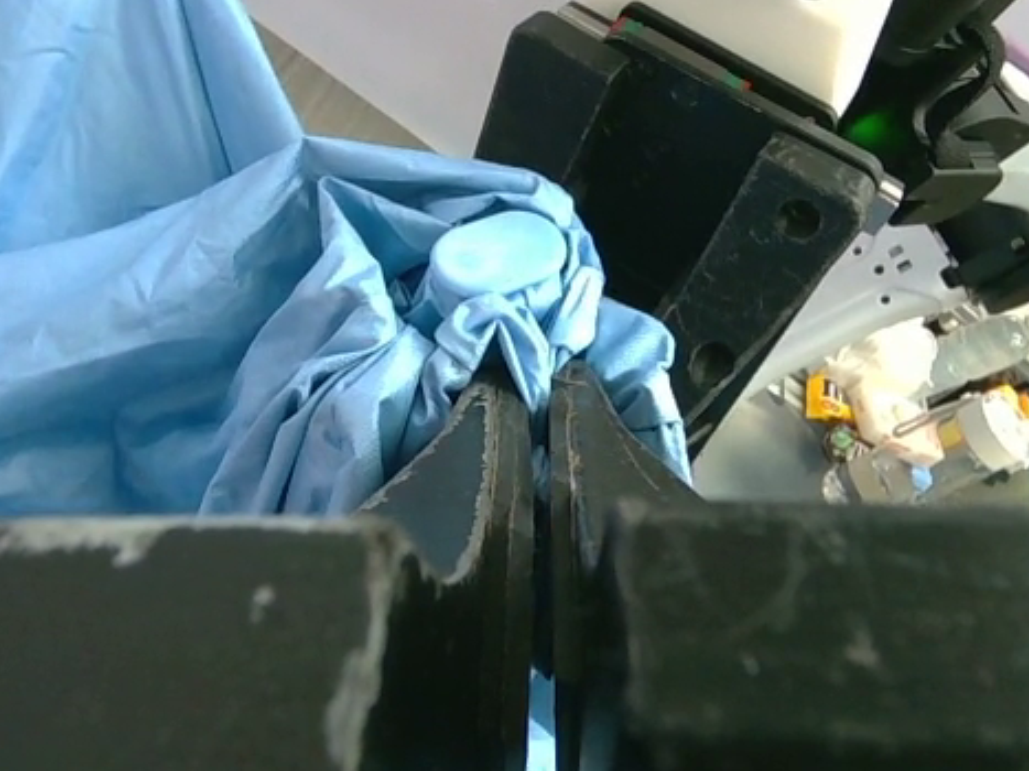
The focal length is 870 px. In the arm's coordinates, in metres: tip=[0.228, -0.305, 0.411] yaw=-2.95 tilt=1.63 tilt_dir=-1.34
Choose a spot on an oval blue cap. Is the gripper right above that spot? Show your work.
Oval blue cap: pixel (503, 254)
Spot straight below the gripper: (538, 366)
Gap right in the image ≈ -0.017 m
Gap up in the image ≈ 0.004 m
Image right, in the arm's axes = (cos(yaw), sin(yaw)) = (cos(-2.95), sin(-2.95)) = (-0.982, -0.190)
Image up, in the arm's axes = (-sin(yaw), cos(yaw)) = (0.190, -0.982)
Move = gap right × image right + gap up × image up = -0.017 × (-0.982, -0.190) + 0.004 × (0.190, -0.982) = (0.017, -0.001) m
New position = tip + move = (0.228, -0.305) + (0.017, -0.001) = (0.245, -0.306) m
Length of the move = √(0.017² + (-0.001)²) = 0.017 m
Lined up (within 0.02 m)? 0.017 < 0.02, so yes
